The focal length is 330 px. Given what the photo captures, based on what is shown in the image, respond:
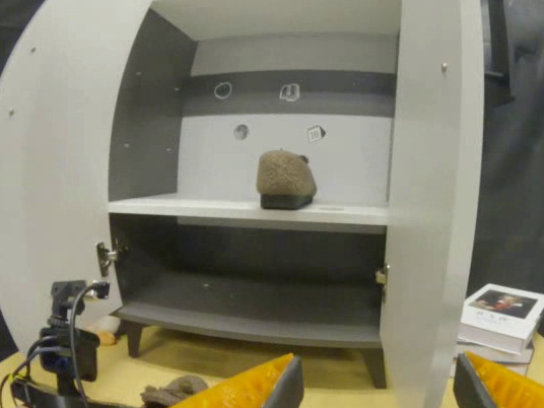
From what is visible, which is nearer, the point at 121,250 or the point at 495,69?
the point at 121,250

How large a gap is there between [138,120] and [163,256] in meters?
0.337

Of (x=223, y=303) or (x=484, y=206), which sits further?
(x=484, y=206)

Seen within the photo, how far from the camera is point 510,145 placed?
2.504ft

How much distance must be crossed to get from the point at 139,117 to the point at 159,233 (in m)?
0.285

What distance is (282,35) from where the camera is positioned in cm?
65.2

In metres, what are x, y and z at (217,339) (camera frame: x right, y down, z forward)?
(-0.136, 0.320, 0.644)

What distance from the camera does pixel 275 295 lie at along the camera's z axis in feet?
1.982

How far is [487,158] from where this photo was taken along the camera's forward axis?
795mm

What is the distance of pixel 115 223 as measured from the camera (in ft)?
1.779

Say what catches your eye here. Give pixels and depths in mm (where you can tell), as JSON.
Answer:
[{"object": "shoe cabinet", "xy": [256, 211], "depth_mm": 439}, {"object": "floor slipper", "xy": [174, 390]}]

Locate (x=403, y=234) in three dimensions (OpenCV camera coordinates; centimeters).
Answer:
(13.9, 3.7, 32.3)

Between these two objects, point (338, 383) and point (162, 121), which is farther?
point (162, 121)

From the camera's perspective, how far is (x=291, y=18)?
22.47 inches

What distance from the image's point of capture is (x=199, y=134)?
0.732 m

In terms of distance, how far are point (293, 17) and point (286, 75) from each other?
15.2cm

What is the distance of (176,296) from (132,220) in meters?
0.185

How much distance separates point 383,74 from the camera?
0.611 meters
